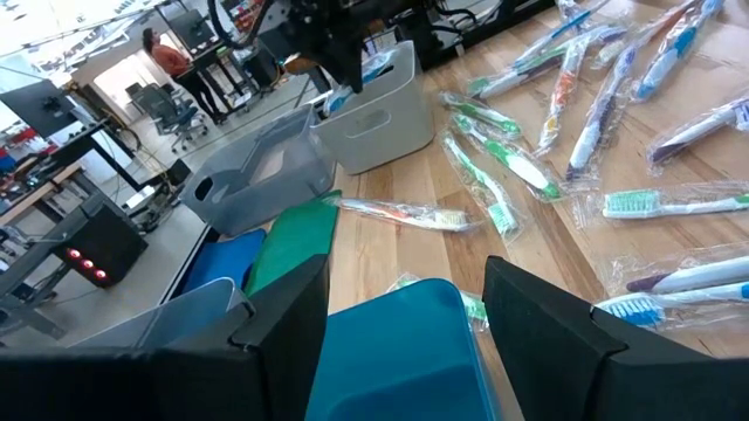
Question: In a sideways sweep starting at the far right edge of the camera view, does the gripper line up with the green toothbrush at 500,212 before or after its current spot?
Answer: Before.

Question: The green toothbrush at 500,212 would linger in the frame longest under a pan in which direction, left or right?
Answer: Right.

